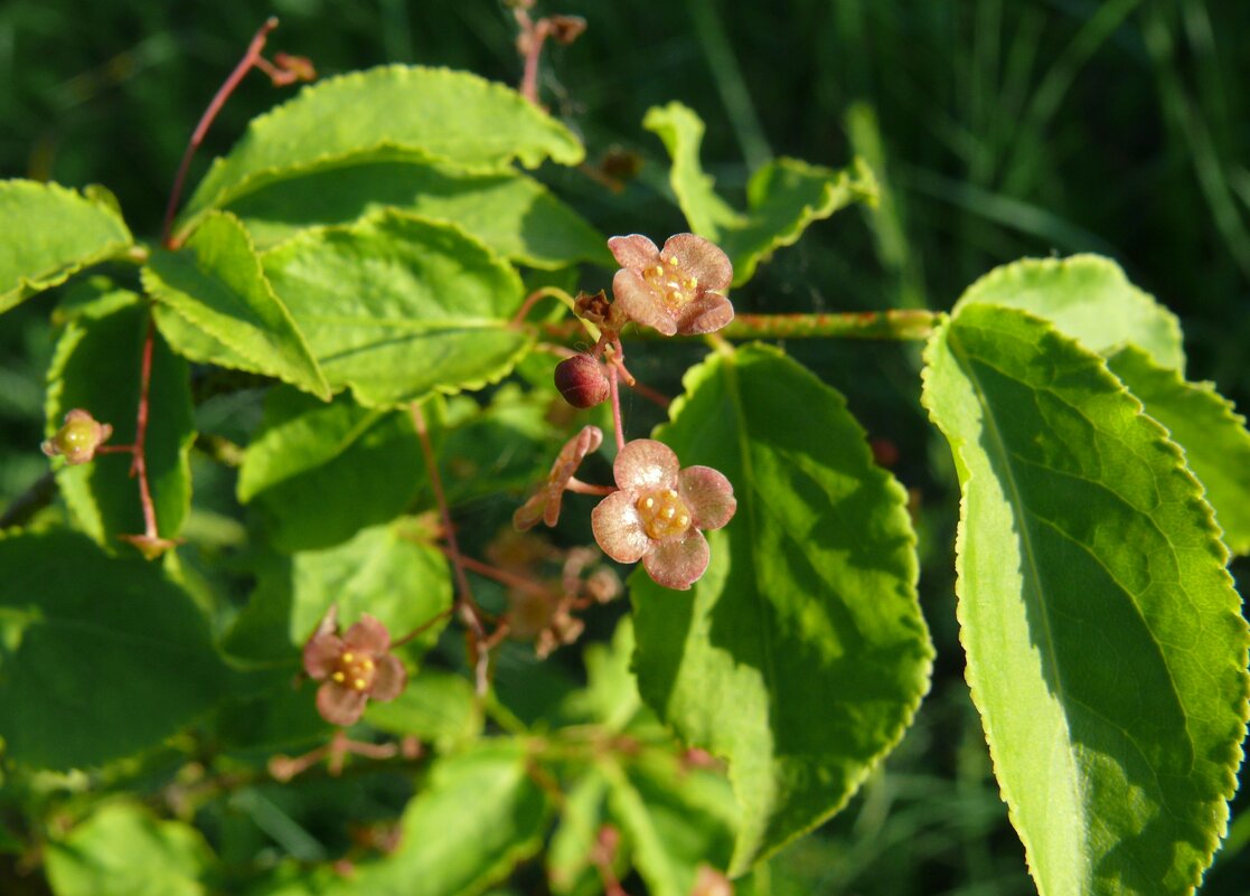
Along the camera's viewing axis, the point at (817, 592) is 116 millimetres out.
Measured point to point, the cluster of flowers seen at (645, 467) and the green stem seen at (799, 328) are 21 millimetres apart.
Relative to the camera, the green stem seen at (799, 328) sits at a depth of 124 millimetres.
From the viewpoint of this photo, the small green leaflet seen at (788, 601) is 117 millimetres away.
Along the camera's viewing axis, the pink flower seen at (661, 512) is 108 millimetres out.
